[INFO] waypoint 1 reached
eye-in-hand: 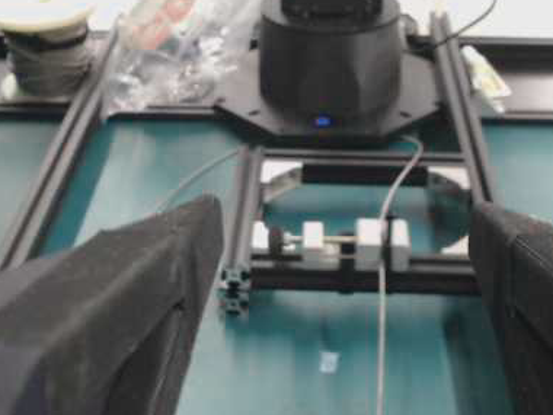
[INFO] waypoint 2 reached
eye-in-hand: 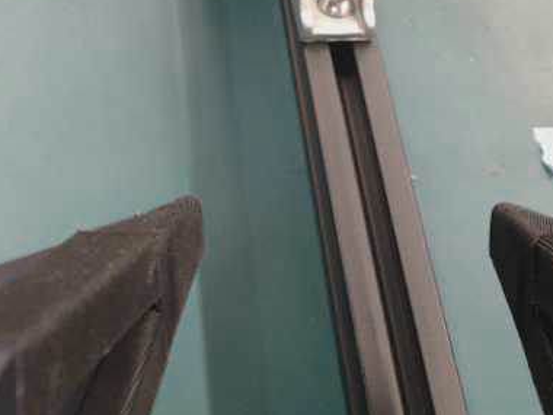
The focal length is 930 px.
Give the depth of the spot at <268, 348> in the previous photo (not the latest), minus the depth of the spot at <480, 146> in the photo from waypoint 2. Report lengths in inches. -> 11.8 in
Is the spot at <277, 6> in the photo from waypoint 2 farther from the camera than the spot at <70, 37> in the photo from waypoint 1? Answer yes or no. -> No
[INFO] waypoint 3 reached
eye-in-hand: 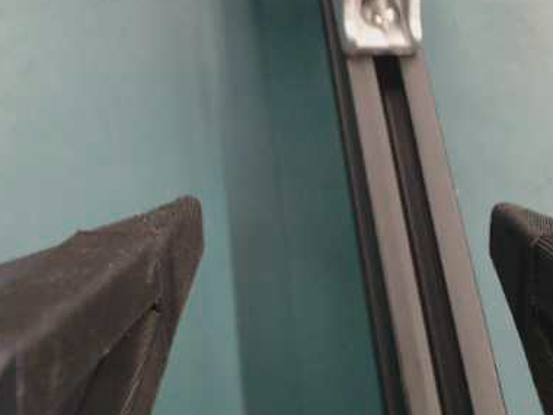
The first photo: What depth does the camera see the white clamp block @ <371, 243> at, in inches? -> 22.4 in
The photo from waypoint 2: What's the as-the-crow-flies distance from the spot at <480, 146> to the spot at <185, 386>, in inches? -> 4.5 in
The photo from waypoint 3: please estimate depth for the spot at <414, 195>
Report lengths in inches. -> 8.1 in
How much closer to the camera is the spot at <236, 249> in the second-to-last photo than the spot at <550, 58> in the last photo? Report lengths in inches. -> 1.8 in
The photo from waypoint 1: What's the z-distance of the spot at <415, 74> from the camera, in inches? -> 33.0 in
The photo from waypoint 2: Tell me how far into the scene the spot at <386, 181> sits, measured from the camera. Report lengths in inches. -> 8.2 in
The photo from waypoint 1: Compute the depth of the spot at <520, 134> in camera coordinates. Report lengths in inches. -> 31.5 in
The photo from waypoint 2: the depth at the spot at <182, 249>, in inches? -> 6.1 in
